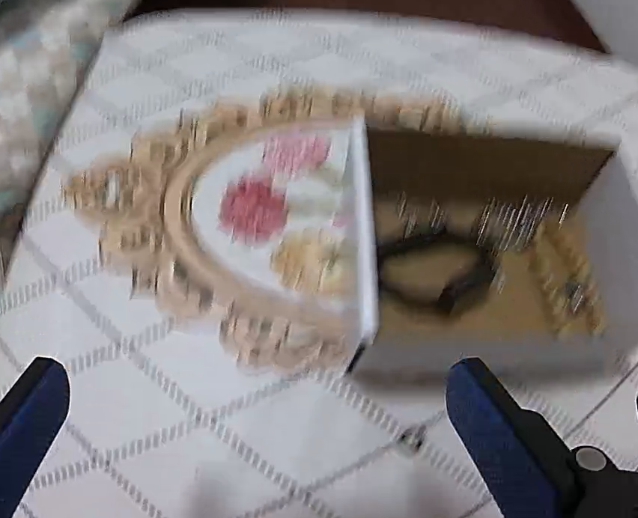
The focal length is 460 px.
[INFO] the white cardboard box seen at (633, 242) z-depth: 0.23 meters
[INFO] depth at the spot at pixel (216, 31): 0.37 meters
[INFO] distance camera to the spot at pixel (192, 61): 0.35 meters
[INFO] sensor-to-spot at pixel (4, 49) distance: 0.31 meters
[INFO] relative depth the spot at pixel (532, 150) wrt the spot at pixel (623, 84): -0.13 meters
